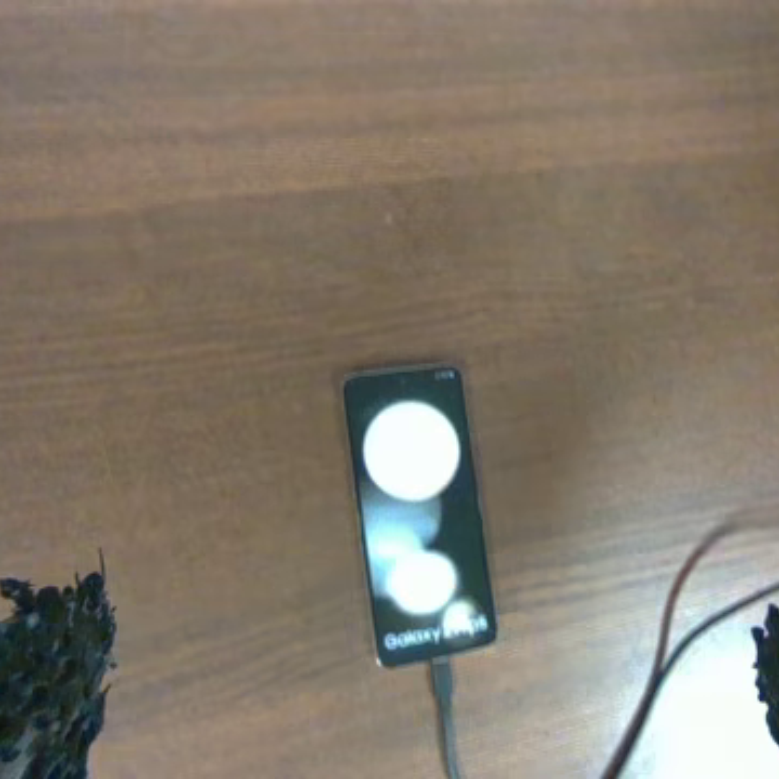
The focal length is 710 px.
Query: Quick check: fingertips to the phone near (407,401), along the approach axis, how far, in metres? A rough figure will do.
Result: 0.29
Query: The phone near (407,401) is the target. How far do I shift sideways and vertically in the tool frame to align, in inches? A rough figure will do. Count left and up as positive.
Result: (1, -4)
